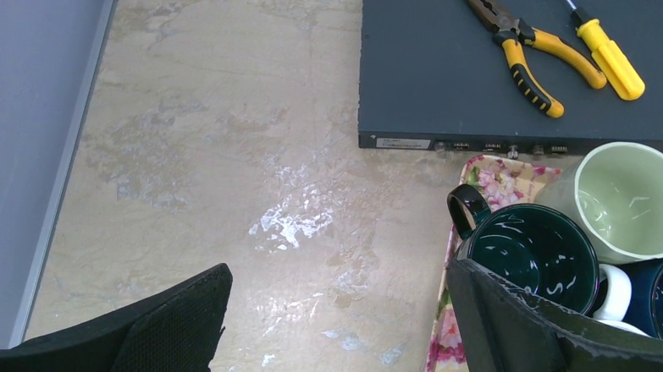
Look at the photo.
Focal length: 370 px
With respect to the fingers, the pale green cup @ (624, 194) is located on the right.
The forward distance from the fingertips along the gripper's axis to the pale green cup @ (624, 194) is 12.9 cm.
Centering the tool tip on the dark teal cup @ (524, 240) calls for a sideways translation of 14.1 cm right.
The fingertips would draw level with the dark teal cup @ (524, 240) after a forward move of 10.0 cm.
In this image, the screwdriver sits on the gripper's right.
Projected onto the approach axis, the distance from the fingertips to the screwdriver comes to 22.9 cm.
